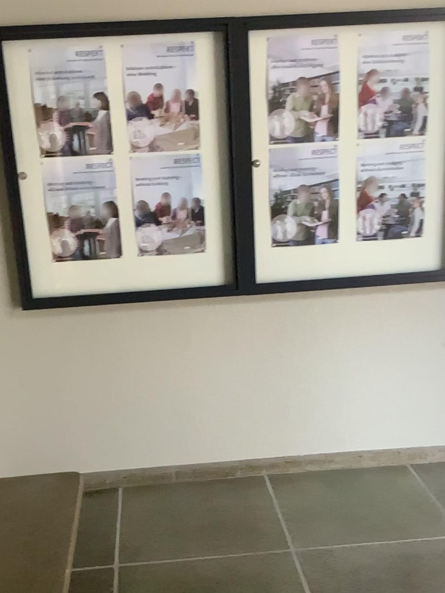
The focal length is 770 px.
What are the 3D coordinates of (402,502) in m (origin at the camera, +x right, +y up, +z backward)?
(0.77, -0.88, -3.27)

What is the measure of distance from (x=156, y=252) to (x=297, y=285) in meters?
0.64

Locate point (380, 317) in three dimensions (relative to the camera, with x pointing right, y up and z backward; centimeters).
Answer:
(72, -10, -351)

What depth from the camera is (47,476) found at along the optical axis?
8.75 feet

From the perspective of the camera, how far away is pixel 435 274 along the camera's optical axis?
3483mm

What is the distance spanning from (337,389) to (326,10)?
1639 mm

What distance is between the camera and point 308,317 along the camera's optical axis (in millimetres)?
3473

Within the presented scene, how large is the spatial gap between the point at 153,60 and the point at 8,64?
57 centimetres

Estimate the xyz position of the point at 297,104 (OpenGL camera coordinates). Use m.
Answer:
(0.31, 0.80, -3.25)

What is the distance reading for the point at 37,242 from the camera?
128 inches

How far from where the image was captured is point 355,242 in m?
3.41

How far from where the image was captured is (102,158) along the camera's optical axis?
3208mm

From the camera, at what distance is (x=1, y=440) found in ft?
11.3

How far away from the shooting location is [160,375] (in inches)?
136

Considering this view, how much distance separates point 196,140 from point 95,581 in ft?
5.85

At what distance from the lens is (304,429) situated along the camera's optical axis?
3.59m

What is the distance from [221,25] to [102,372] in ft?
5.07

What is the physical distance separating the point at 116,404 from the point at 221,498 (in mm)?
629
